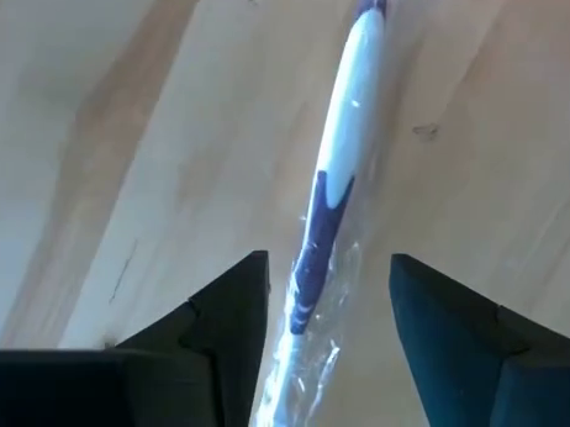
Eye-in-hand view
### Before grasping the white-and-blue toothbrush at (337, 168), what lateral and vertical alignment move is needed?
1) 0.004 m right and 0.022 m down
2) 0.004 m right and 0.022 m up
2

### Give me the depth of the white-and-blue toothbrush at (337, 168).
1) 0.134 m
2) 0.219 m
1

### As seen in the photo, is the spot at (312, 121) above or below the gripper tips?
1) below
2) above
2

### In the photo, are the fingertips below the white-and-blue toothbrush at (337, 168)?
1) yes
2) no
1

